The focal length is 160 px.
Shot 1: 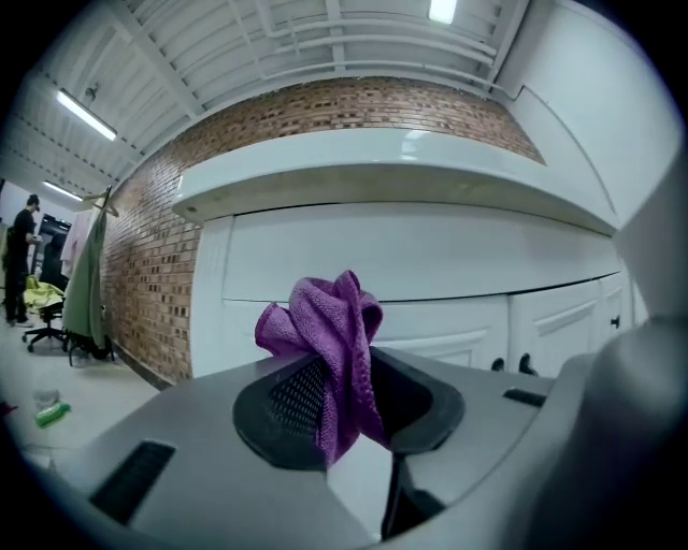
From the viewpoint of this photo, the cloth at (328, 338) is 9.4cm away.
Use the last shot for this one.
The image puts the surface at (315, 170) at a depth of 10.7cm.
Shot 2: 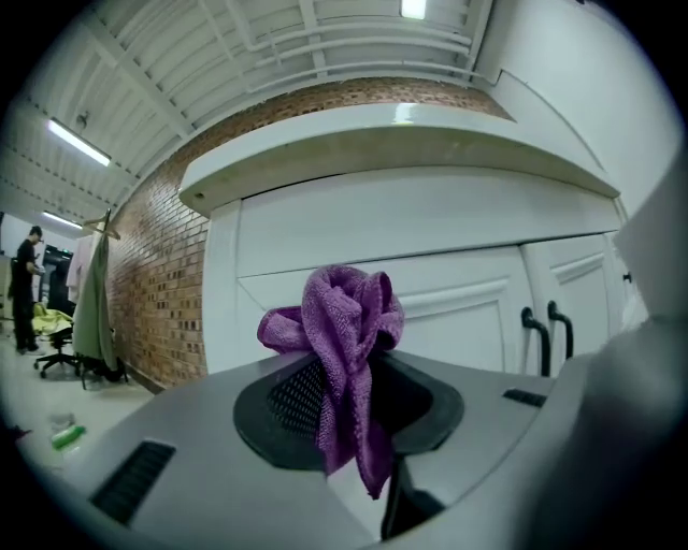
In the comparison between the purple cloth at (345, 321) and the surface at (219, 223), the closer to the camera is the purple cloth at (345, 321).
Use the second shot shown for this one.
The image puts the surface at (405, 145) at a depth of 11.7cm.
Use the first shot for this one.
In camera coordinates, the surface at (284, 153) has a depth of 10.8cm.
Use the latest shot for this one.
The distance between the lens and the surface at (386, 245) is 12.8cm.
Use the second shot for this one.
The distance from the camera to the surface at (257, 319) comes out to 12.8cm.
